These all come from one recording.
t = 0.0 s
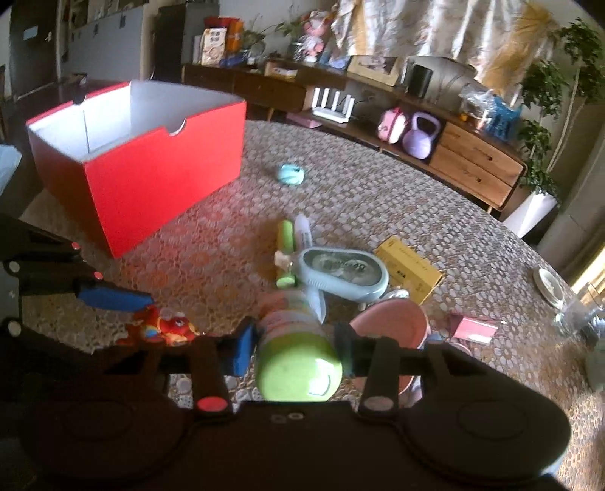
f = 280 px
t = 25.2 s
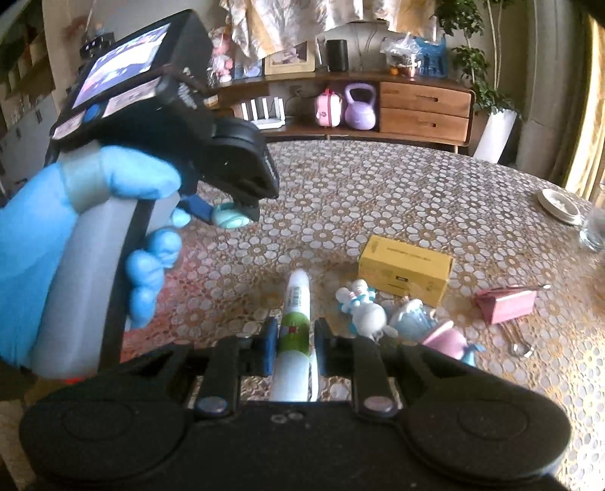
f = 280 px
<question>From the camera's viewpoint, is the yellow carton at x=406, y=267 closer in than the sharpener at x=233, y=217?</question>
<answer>Yes.</answer>
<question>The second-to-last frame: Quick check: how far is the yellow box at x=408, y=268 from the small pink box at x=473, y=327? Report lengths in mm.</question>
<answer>~91mm</answer>
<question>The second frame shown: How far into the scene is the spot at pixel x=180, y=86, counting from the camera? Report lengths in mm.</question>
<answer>108mm.</answer>
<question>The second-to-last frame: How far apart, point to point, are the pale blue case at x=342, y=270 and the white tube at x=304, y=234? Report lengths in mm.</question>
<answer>67mm</answer>
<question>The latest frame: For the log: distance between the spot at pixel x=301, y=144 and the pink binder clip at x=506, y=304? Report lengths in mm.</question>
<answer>It's about 438mm.</answer>
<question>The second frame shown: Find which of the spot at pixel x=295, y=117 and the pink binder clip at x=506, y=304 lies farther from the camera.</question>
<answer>Looks like the spot at pixel x=295, y=117.</answer>
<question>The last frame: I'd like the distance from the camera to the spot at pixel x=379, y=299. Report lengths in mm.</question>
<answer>Its depth is about 229mm.</answer>
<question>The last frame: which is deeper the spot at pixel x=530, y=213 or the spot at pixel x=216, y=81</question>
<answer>The spot at pixel x=216, y=81 sits farther back.</answer>
